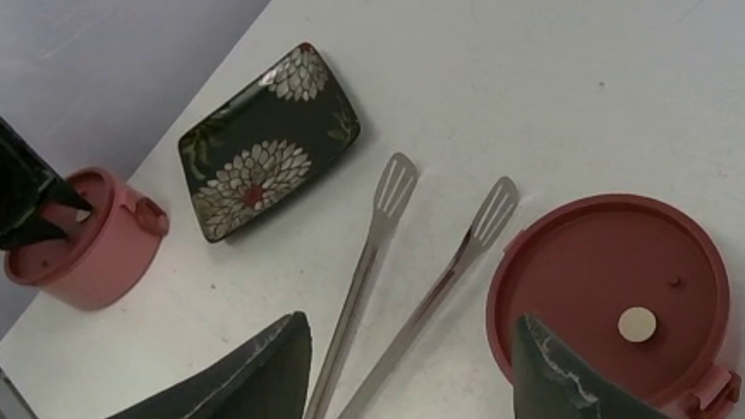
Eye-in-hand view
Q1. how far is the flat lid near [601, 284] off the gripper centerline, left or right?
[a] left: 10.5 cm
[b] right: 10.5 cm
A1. [b]

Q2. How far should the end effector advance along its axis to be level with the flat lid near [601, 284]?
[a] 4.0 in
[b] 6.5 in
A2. [b]

